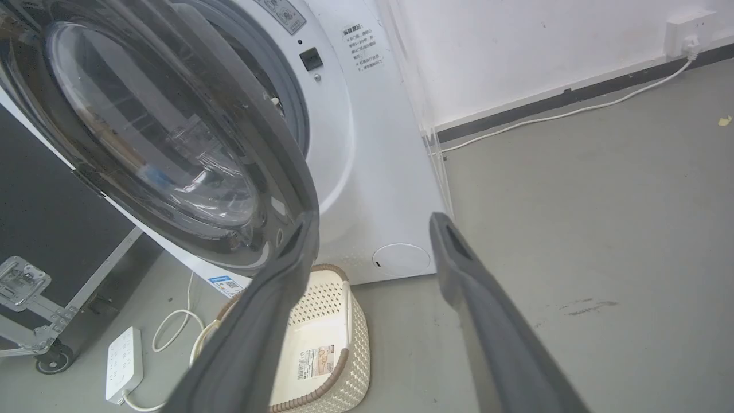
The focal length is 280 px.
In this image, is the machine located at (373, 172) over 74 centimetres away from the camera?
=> No
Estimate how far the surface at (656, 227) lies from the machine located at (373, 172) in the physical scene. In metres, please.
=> Roughly 0.537 metres.
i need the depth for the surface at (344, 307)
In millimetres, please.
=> Approximately 436 millimetres.
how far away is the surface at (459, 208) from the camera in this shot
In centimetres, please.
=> The depth is 72.7 centimetres.
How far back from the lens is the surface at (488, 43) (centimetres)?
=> Looks like 75.8 centimetres.
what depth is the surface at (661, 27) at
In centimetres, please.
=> Estimated at 67.8 centimetres.
